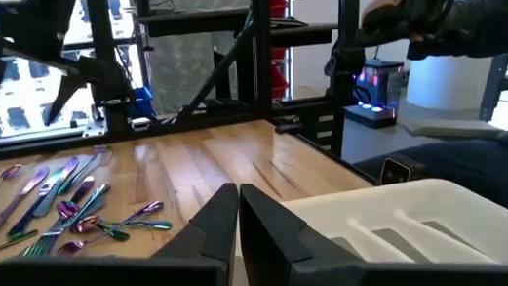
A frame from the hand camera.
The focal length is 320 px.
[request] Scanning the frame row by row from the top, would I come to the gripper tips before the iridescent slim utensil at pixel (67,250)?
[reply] Yes
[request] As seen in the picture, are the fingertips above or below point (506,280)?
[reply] Above
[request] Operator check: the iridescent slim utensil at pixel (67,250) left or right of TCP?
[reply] Left
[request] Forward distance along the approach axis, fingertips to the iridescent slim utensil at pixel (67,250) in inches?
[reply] 8.4 inches
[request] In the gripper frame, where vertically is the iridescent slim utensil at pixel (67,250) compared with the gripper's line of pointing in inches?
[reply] Down: 7.5 inches
